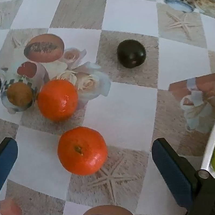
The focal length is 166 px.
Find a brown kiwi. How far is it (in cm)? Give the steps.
Pixel: (19, 96)
Edges: (15, 105), (25, 83)
Span in the image = sqrt((25 - 15)**2 + (105 - 83)**2) = 24 px
Real span ~ 2.4 cm
Distance from the camera = focal length * real span / span in the image = 166 * 2.4 / 24 = 16.6 cm
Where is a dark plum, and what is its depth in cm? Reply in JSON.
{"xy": [131, 54], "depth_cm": 14.7}
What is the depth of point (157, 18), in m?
0.176
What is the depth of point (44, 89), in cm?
13.8
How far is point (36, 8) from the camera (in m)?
0.215
